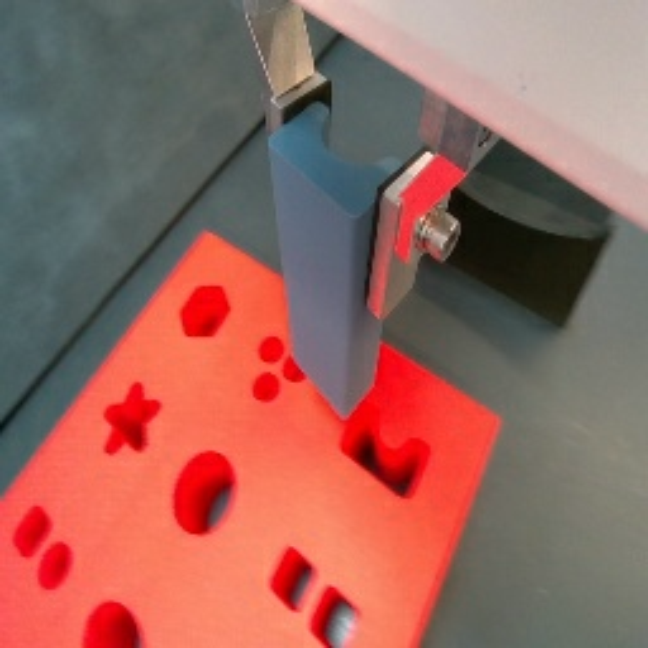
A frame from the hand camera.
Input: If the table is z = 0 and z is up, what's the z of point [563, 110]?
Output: 21.8cm
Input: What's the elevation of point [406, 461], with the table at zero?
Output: 3.3cm
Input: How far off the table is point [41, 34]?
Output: 12.2cm
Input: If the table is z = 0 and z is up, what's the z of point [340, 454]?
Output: 5.0cm
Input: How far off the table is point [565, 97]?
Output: 21.9cm
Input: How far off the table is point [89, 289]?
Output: 1.5cm
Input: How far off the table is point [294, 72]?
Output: 18.8cm
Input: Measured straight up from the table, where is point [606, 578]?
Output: 0.0cm
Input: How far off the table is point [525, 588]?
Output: 0.0cm
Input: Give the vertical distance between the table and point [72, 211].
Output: 5.1cm
